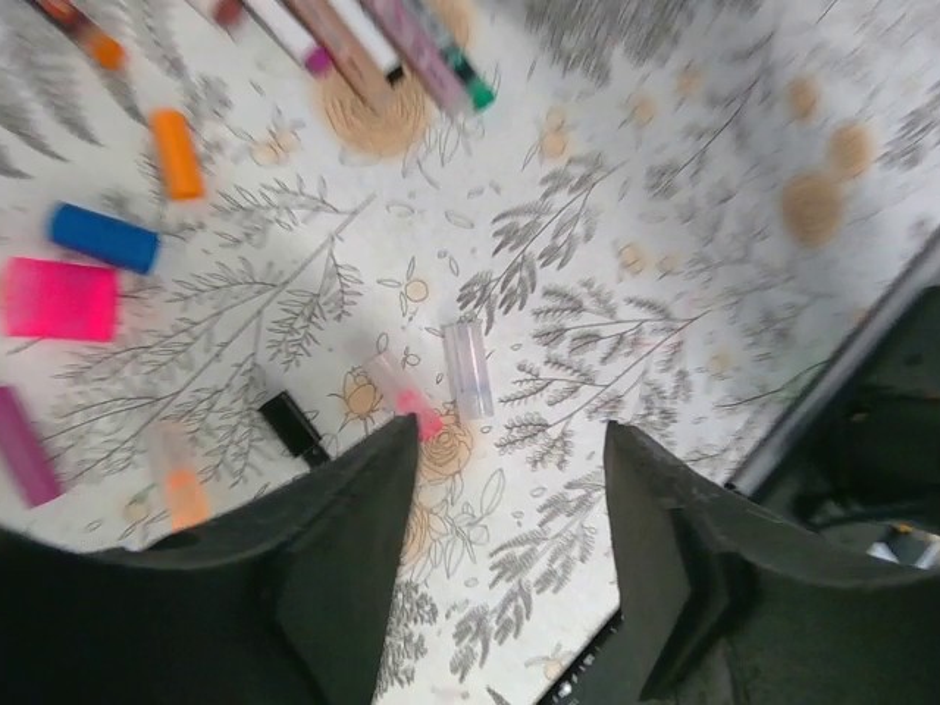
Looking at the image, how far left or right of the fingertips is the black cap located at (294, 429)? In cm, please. 8.1 centimetres left
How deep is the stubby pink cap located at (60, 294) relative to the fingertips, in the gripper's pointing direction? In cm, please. 7.0 centimetres
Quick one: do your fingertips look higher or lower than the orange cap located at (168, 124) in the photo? lower
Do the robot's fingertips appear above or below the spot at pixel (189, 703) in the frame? above
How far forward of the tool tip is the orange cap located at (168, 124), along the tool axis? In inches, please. 4.9 inches
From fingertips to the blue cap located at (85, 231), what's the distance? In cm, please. 16.8 centimetres
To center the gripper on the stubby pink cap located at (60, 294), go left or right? left
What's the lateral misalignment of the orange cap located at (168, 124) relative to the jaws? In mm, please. 122 millimetres left
